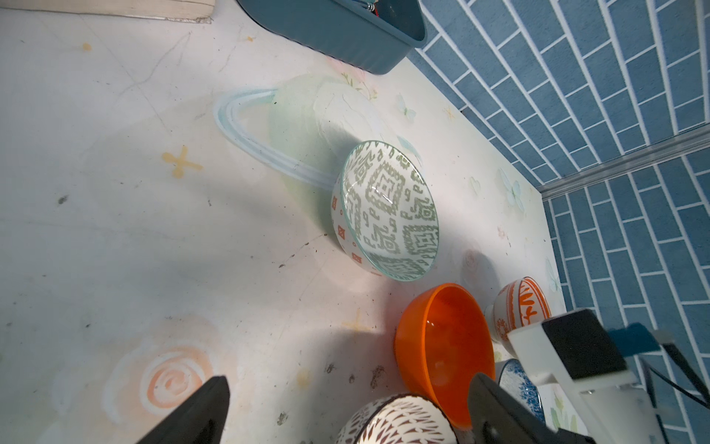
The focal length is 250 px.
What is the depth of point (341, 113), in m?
0.288
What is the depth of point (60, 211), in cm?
13.3
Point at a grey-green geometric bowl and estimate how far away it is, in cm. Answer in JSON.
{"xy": [388, 202], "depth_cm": 26.2}
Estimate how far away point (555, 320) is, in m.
0.162
